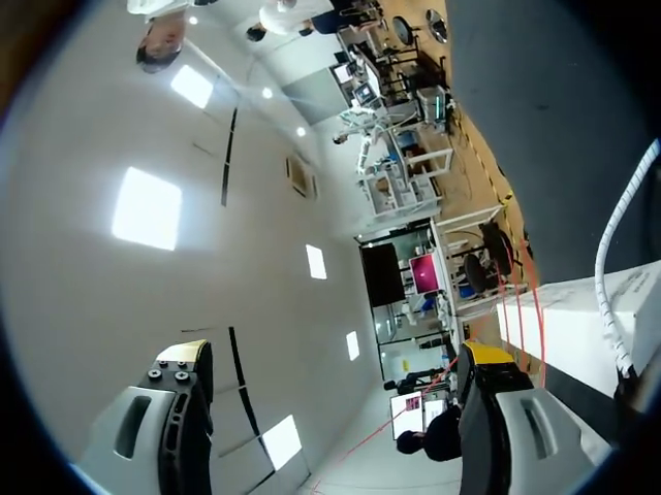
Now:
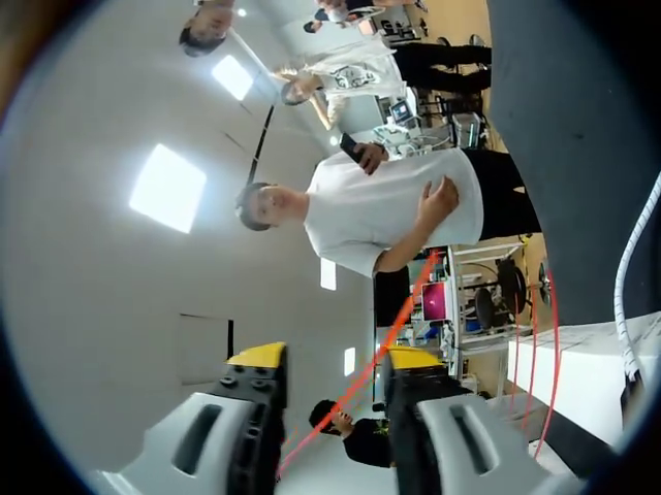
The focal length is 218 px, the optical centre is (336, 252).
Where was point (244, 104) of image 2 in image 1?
[207, 111]
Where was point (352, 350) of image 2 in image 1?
[353, 334]
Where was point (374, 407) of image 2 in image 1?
[386, 386]
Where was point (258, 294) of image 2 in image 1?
[252, 296]
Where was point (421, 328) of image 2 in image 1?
[417, 301]
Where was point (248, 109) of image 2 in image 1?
[212, 116]
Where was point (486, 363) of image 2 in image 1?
[487, 326]
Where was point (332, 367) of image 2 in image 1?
[336, 353]
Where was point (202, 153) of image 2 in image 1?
[174, 167]
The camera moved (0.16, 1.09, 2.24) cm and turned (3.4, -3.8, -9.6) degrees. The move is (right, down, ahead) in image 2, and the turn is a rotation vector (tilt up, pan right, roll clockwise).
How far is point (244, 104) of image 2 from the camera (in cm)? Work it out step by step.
Match in image 1: (207, 111)
Lens distortion: too large to triangulate
Depth ≈ 214.7 cm
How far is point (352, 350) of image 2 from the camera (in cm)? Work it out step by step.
Match in image 1: (353, 334)
Lens distortion: too large to triangulate
Depth ≈ 471.4 cm
